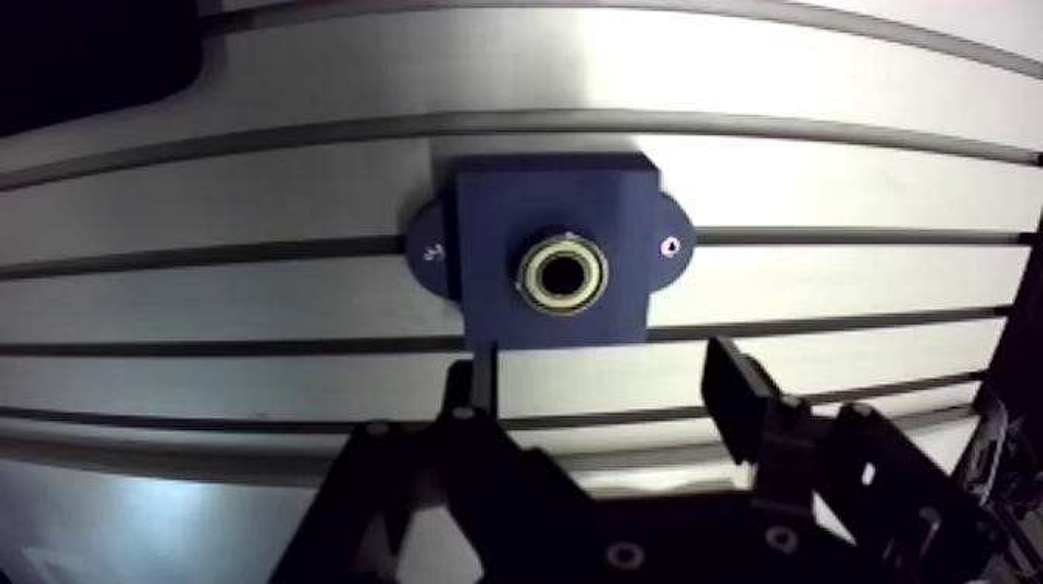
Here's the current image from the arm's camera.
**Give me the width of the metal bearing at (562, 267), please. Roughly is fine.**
0.03 m

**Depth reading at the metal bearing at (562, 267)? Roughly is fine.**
0.23 m

